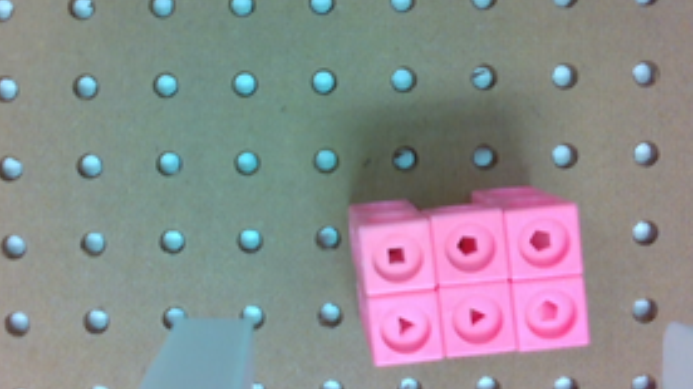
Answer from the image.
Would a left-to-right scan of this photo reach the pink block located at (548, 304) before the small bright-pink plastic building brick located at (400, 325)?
no

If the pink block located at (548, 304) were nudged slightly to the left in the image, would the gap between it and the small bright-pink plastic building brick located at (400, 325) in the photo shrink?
yes

